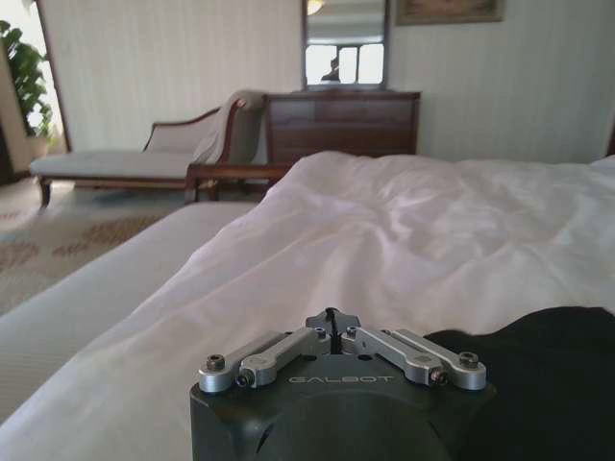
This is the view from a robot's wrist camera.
Compared to point (134, 363), how much farther from the lens is point (20, 154)?
(A) 88 cm
(B) 369 cm
(C) 43 cm
(D) 180 cm
B
Compared to point (45, 240), how much farther from the lens is point (87, 119)?
(A) 112 cm
(B) 172 cm
A
Compared to point (278, 316), how much farther from the lens is point (173, 112)?
(A) 165 cm
(B) 305 cm
B
